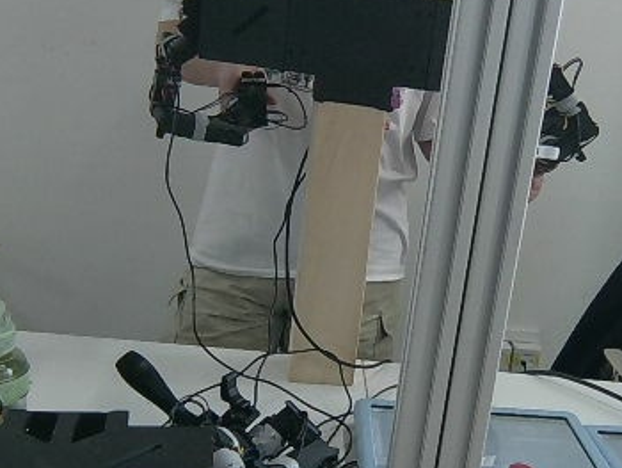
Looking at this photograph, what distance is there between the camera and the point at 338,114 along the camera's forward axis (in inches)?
43.16

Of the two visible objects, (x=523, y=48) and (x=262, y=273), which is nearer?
(x=523, y=48)

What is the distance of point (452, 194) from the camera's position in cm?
50.7

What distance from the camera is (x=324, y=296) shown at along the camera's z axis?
115.0cm

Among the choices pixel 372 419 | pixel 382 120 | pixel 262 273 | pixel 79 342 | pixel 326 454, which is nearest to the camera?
pixel 326 454

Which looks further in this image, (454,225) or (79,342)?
(79,342)

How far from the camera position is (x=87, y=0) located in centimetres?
227.6

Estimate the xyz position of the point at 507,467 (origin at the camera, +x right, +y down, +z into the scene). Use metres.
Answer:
(0.221, 0.263, 0.902)

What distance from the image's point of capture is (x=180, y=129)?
125.5 cm

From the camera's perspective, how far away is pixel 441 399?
1.749 ft

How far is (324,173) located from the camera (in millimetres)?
1113

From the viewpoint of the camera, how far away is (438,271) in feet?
1.70

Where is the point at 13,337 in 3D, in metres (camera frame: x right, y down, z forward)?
(-0.322, 0.114, 0.943)

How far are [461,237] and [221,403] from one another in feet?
2.10

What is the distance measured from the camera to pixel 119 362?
94.9cm

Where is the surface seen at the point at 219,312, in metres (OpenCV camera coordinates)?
(-0.163, 0.142, 1.517)

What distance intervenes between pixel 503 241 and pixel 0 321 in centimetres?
63.4

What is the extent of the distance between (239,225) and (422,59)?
547 mm

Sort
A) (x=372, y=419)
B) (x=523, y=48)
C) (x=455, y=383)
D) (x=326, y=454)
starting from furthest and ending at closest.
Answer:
(x=372, y=419) → (x=326, y=454) → (x=455, y=383) → (x=523, y=48)

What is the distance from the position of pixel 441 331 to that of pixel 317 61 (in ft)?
2.03

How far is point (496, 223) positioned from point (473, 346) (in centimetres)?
8.2

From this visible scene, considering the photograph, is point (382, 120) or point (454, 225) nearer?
point (454, 225)

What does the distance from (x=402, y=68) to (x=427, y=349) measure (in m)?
0.61
